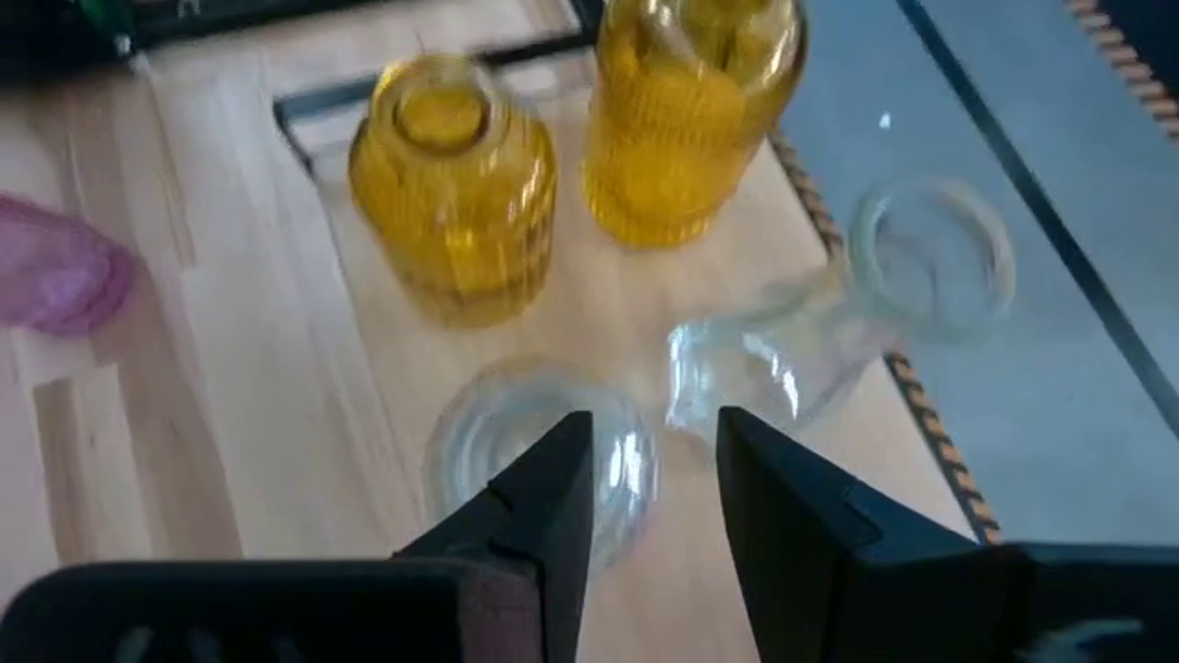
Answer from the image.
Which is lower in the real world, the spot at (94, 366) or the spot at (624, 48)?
It's the spot at (94, 366).

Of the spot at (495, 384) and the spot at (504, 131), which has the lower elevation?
It's the spot at (495, 384).

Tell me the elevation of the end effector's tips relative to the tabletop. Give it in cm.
I'd estimate 26.7cm.

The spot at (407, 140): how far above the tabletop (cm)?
Its height is 23.9cm.

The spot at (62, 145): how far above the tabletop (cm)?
Its height is 0.0cm.

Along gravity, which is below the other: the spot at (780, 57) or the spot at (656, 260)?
The spot at (656, 260) is lower.

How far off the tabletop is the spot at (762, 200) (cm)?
It's 14.8cm up.

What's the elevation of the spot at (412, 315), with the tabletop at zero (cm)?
It's 14.6cm up.

